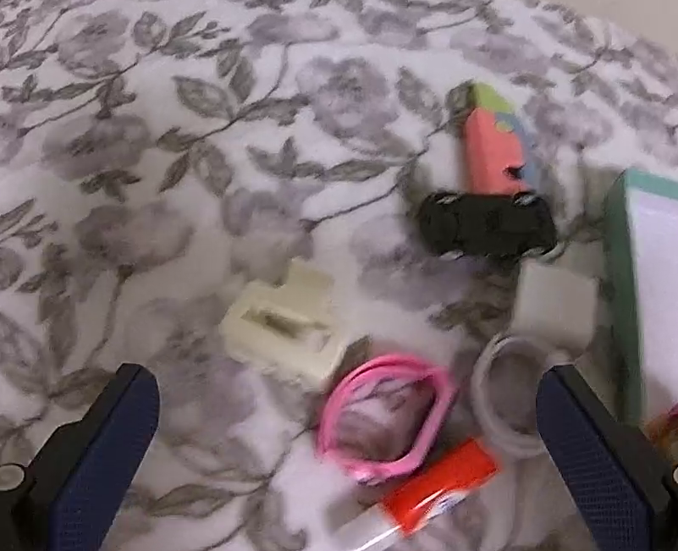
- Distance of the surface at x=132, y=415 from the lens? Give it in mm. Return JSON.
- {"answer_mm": 101}
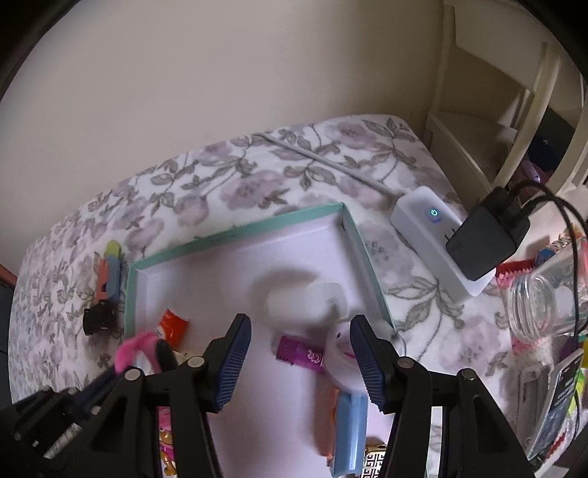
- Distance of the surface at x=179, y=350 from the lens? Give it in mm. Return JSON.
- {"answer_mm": 180}
